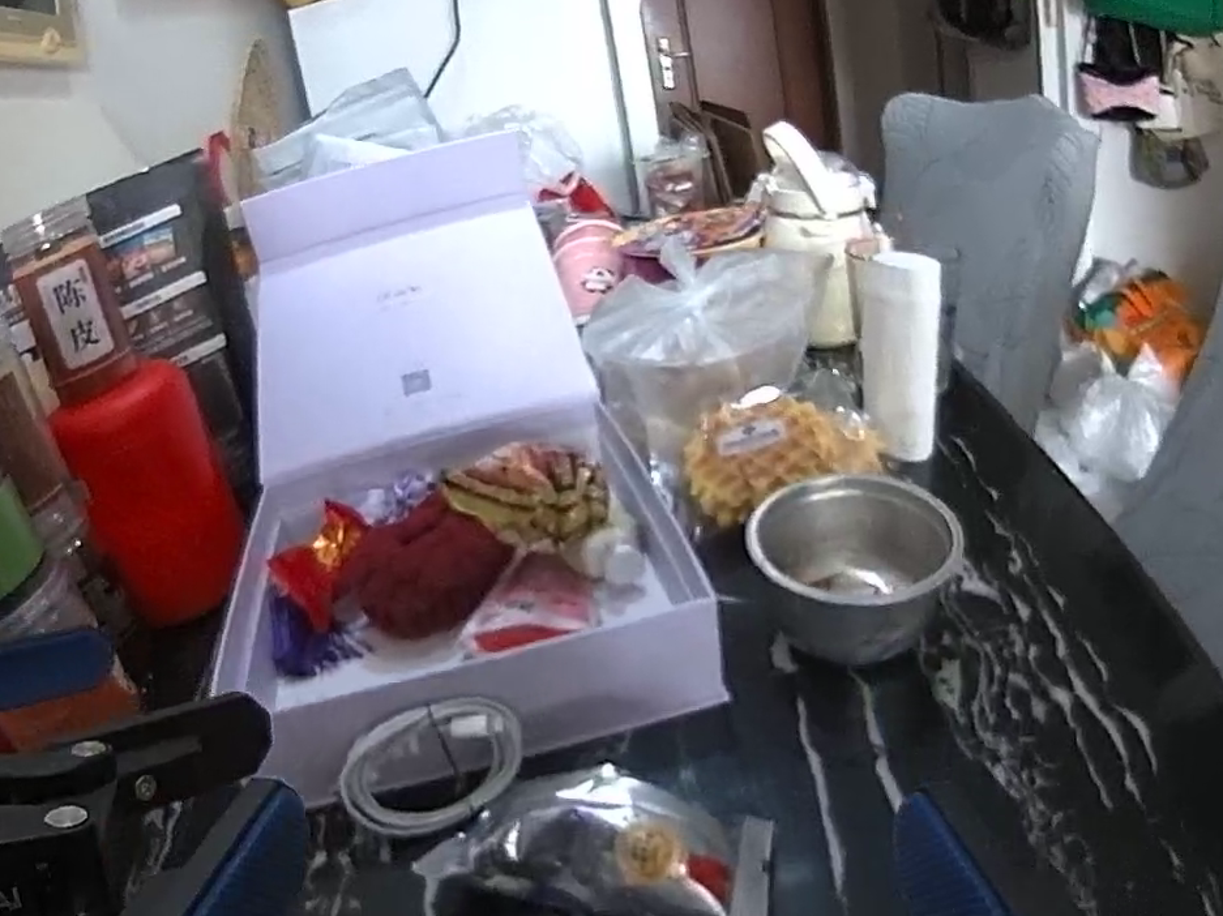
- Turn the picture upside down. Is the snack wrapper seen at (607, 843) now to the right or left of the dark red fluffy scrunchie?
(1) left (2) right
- 1
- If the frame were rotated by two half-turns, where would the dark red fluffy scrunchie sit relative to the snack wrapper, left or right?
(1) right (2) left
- 2
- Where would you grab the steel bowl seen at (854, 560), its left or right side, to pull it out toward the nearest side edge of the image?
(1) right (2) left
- 1
